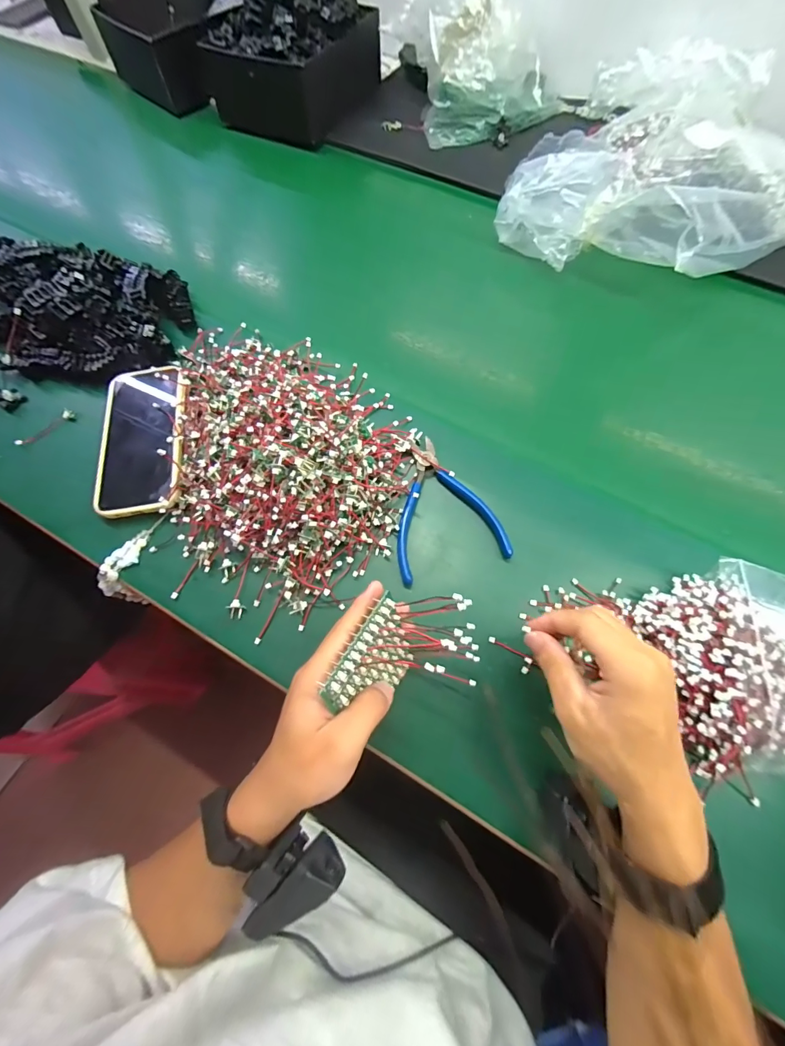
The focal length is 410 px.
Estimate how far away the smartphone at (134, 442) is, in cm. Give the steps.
Opposite edges: (150, 369), (132, 516)
Physical size parallel to the image plane ≈ 15.0 cm
Size in pixels = sqrt((150 - 132)^2 + (516 - 369)^2) = 148 px
Distance from the camera = focal length * physical size / size in pixels = 410 * 15.0 / 148 = 41.6 cm
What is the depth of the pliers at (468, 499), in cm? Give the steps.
Opposite edges: (411, 443), (411, 586)
Physical size parallel to the image plane ≈ 13.6 cm
Size in pixels = 586 - 443 = 143 px
Distance from the camera = focal length * physical size / size in pixels = 410 * 13.6 / 143 = 39.0 cm
